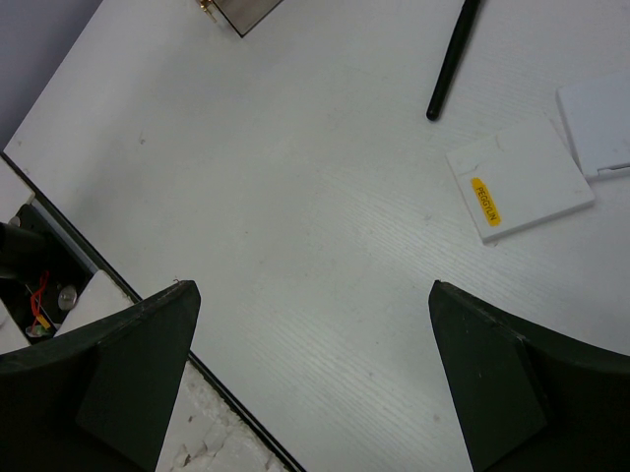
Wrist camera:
(1) If I'm looking through this camera, how far away is the thin black brush @ (452, 64)?
[A] 32.6cm
[B] 47.4cm
Solution: A
(2) If I'm looking through this camera, how far away is pixel (366, 353)?
[A] 52.8cm
[B] 93.9cm
[C] 29.7cm
[D] 166.9cm
Solution: C
(3) If I'm looking through this camera, how far away is pixel (585, 53)?
[A] 14.1cm
[B] 29.3cm
[C] 60.7cm
[D] 6.8cm
Solution: B
(4) If I'm looking through this camera, how far away is pixel (413, 195)?
[A] 59.4cm
[B] 9.0cm
[C] 31.7cm
[D] 16.9cm
Solution: C
